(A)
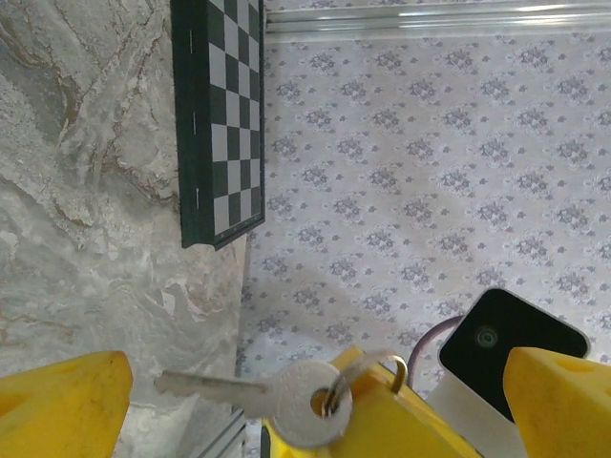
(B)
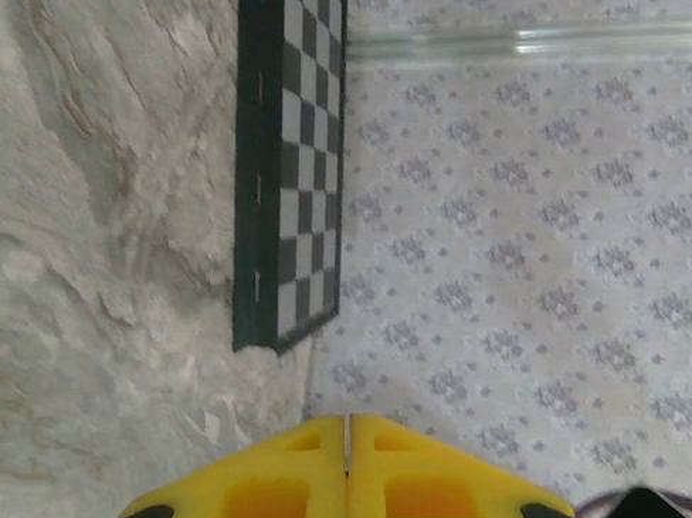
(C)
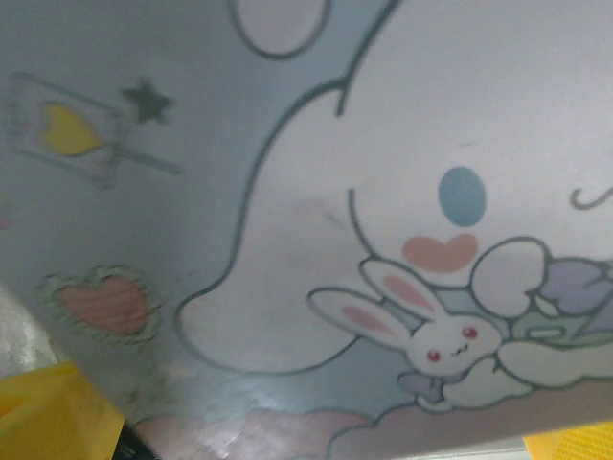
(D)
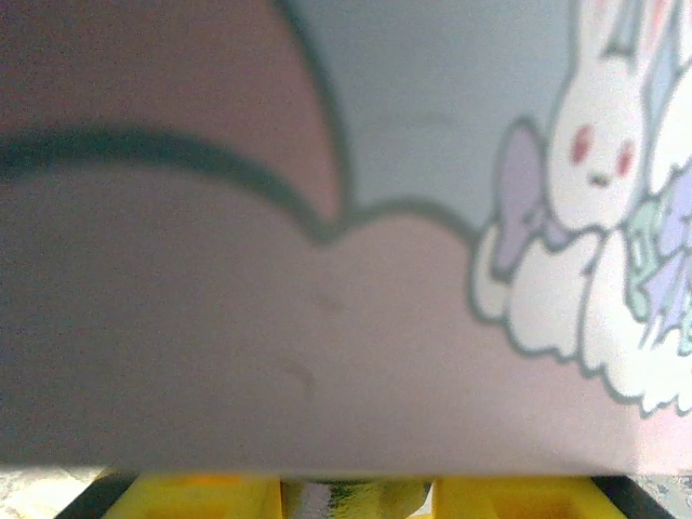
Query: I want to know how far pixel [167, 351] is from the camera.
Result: The depth of pixel [167, 351] is 1.5 inches.
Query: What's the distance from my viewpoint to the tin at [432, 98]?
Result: The tin at [432, 98] appears at a camera distance of 1.6 inches.
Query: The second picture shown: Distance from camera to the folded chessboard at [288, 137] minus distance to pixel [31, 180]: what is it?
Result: Measured from the camera, the folded chessboard at [288, 137] sits behind pixel [31, 180] by 7.3 inches.
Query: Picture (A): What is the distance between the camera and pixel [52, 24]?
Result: The distance from the camera to pixel [52, 24] is 9.6 inches.
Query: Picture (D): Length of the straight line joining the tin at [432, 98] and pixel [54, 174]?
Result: A straight line from the tin at [432, 98] to pixel [54, 174] would be 1.4 inches long.
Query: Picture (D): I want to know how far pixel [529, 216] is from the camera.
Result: Relative to the camera, pixel [529, 216] sits at a depth of 1.9 inches.
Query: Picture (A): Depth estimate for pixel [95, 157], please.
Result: Pixel [95, 157] lies at roughly 11.4 inches from the camera.
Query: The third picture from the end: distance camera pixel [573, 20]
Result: The camera depth at pixel [573, 20] is 27.8 inches.
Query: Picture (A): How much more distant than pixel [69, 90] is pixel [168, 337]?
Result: Along the optical axis, pixel [168, 337] is offset behind pixel [69, 90] by 5.6 inches.
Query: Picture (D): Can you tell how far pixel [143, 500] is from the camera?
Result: The distance from the camera to pixel [143, 500] is 2.2 inches.
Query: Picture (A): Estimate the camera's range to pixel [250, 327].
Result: The picture puts pixel [250, 327] at a depth of 26.0 inches.
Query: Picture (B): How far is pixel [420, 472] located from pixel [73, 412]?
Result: Taking depth into account, pixel [420, 472] and pixel [73, 412] are 10.6 inches apart.
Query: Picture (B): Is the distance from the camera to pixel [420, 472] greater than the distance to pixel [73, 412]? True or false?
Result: false
